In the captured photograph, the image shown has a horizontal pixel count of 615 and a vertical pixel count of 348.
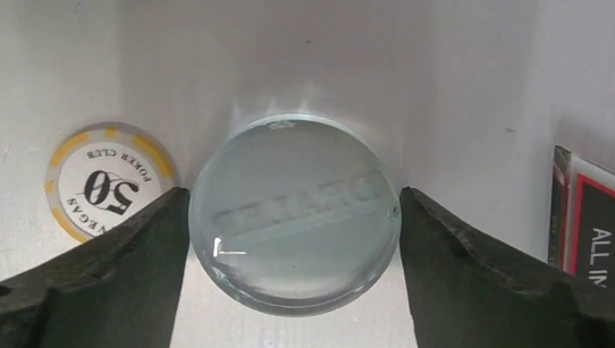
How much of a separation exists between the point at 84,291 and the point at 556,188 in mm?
136

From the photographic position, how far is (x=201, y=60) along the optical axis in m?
0.14

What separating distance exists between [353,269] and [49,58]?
109mm

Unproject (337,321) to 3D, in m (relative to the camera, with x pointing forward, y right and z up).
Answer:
(0.167, 0.010, -0.049)

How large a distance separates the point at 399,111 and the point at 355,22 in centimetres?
2.9

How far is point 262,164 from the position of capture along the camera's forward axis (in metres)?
0.14

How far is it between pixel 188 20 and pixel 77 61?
0.116 feet

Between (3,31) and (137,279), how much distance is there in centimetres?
9.1

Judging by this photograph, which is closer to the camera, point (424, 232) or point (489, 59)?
point (424, 232)

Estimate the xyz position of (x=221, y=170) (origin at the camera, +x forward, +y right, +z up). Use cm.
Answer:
(14.2, -2.5, 0.1)

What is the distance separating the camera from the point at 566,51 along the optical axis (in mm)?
141

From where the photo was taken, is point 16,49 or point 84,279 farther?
point 16,49

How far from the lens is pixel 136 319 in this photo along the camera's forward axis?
9.8cm

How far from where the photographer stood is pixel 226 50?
0.457 ft

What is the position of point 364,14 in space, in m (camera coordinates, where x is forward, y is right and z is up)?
(0.137, 0.016, 0.046)

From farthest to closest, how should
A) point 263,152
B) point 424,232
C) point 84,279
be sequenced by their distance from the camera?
point 263,152
point 424,232
point 84,279

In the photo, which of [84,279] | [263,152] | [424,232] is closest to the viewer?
[84,279]

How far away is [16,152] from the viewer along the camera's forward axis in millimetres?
148

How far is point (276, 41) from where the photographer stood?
0.14 m

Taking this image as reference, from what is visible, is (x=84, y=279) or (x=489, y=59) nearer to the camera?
(x=84, y=279)

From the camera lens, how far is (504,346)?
0.252 feet

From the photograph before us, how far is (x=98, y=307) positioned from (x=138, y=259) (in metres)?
0.02

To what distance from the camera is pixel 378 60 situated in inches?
5.55
